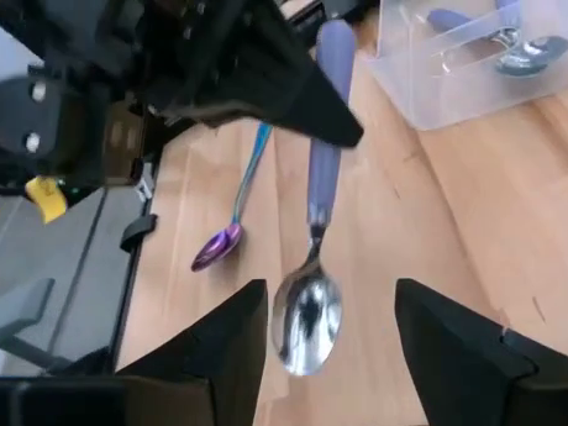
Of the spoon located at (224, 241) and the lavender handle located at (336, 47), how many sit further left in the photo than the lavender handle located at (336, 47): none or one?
One

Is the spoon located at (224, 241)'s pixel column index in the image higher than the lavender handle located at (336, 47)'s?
No

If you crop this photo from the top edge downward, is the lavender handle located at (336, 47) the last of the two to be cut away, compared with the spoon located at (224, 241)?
No

